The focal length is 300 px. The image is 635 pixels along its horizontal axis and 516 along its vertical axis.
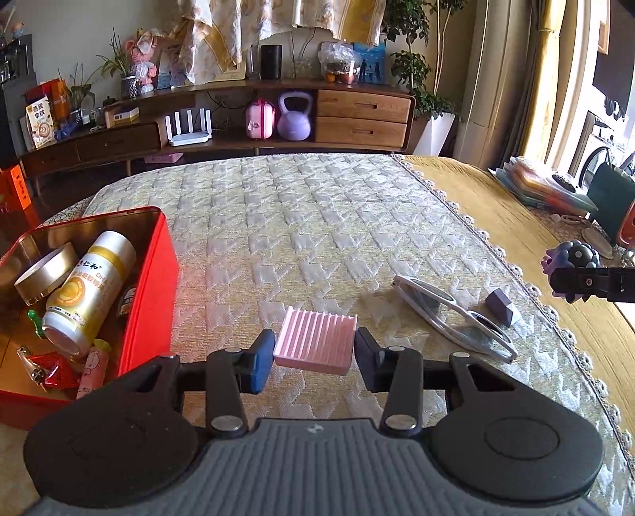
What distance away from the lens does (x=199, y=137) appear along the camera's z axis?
1.433 metres

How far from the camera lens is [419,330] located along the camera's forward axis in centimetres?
22.1

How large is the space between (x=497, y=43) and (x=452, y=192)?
4.786 feet

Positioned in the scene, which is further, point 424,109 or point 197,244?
point 424,109

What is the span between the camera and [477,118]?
1.376 meters

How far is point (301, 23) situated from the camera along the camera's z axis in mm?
1171

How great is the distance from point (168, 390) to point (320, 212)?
0.962 feet

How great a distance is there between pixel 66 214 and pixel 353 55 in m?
1.509

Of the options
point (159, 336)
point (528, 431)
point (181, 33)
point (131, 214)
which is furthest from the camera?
point (181, 33)

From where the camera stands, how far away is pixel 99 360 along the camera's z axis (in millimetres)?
156

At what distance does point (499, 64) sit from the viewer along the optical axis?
109.9 cm

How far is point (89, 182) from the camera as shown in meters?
1.399

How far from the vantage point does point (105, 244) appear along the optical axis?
20.1 centimetres

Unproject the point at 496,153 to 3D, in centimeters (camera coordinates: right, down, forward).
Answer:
(107.8, -65.9, 142.9)

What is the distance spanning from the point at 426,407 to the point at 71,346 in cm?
24.8

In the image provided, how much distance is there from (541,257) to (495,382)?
13.81 inches

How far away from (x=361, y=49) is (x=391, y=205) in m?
1.548

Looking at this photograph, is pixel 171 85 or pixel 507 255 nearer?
pixel 507 255

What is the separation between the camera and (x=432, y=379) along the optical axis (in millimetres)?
91

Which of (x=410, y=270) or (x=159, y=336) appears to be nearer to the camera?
(x=159, y=336)

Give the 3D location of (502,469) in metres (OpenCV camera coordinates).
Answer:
(0.034, 0.037, 0.036)

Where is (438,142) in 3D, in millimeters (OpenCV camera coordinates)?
(727, -711, 1528)

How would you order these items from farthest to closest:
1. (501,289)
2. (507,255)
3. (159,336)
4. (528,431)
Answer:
1. (507,255)
2. (501,289)
3. (159,336)
4. (528,431)
